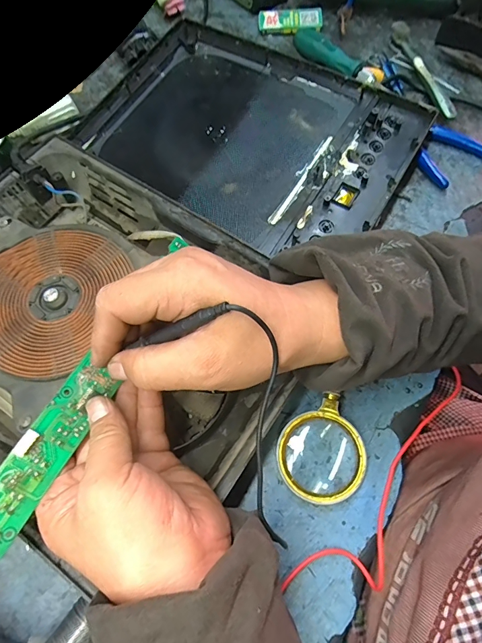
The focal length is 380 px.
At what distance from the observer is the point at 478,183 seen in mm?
426

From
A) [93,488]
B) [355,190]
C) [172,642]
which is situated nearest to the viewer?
[172,642]

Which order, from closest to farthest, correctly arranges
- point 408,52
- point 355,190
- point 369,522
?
point 369,522
point 355,190
point 408,52

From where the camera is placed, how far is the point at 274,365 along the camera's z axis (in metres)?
0.220

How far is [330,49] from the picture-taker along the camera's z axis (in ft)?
1.532

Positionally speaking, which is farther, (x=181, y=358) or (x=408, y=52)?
(x=408, y=52)

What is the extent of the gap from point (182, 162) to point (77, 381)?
0.284 meters

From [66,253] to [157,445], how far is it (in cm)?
18.9

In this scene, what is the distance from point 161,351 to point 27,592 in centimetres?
22.4

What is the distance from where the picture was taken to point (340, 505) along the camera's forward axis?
0.976 feet

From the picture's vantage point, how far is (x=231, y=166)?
0.427 m

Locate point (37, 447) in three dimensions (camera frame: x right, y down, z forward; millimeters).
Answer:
(-125, 78, 236)

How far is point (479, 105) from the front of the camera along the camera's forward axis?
0.475 meters

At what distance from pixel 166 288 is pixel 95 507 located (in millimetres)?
118

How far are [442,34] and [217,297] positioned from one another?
561 millimetres

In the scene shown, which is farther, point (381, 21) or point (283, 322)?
point (381, 21)

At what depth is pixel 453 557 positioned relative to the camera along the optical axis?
0.748 feet

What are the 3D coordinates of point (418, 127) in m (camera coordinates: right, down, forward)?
(0.199, -0.218, 0.431)

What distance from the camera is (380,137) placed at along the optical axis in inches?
16.90

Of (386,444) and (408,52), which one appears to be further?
(408,52)

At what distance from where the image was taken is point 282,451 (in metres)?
0.306

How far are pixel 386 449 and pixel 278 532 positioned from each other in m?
0.109

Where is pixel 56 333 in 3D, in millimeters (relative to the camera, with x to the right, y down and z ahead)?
(-148, 9, 308)
